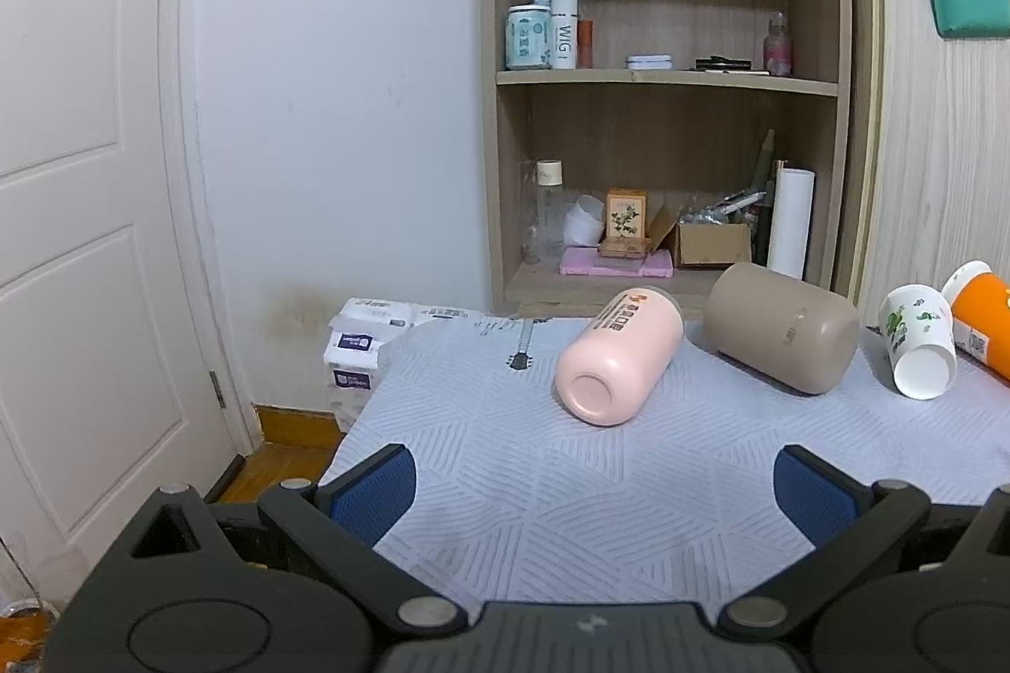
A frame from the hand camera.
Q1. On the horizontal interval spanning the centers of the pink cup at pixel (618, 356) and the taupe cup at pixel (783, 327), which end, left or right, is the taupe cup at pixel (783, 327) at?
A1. right

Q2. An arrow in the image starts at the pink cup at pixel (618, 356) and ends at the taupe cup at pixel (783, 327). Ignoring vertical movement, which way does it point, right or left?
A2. right

